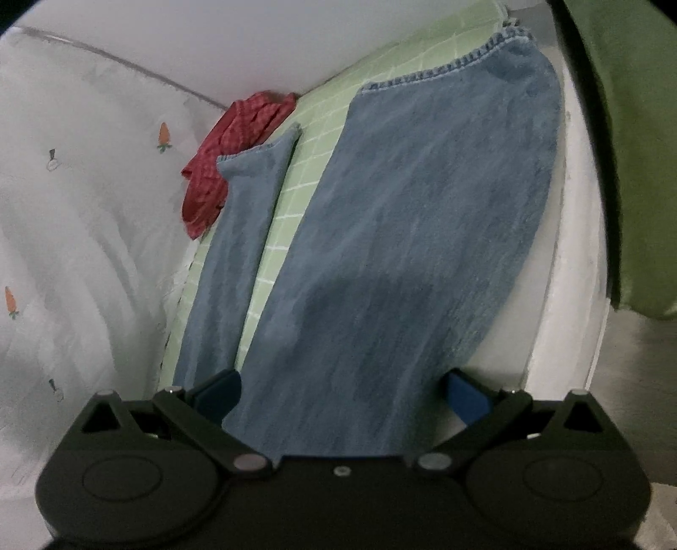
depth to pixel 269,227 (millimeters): 350
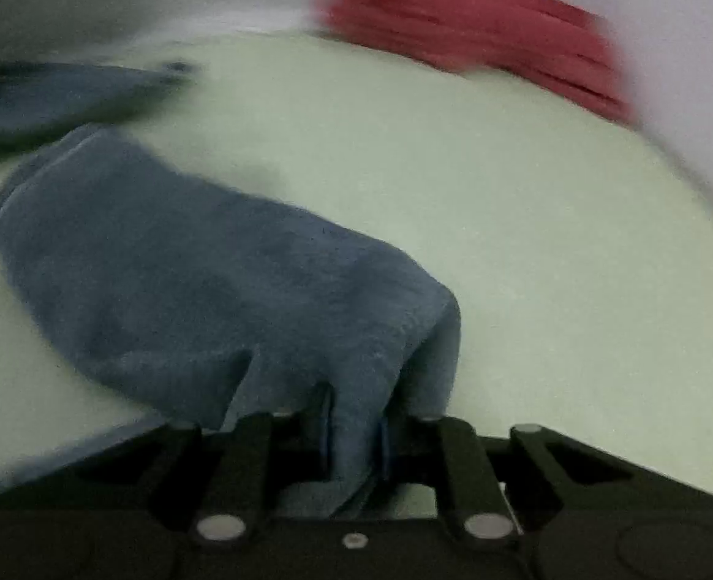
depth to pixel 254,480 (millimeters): 66
